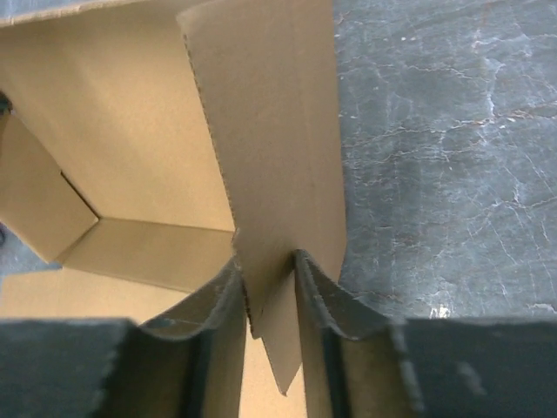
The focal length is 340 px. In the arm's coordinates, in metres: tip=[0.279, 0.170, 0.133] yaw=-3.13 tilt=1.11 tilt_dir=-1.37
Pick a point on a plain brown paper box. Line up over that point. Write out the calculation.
Plain brown paper box: pixel (171, 143)
Spot straight below the gripper: (329, 268)
Error right in the picture ~ -0.086 m
Error up in the picture ~ 0.081 m
Picture right, in the arm's axes = (cos(yaw), sin(yaw)) = (cos(-3.13), sin(-3.13)) = (-1.000, -0.012)
Picture up, in the arm's axes = (-sin(yaw), cos(yaw)) = (0.012, -1.000)
Move = error right * picture right + error up * picture up = -0.086 * (-1.000, -0.012) + 0.081 * (0.012, -1.000) = (0.087, -0.080) m
New position = tip + move = (0.279, 0.170) + (0.087, -0.080) = (0.366, 0.090) m
Length of the move = sqrt(0.087**2 + (-0.080)**2) = 0.118 m
Already lined up (within 0.02 m)? 0.118 >= 0.02, so no
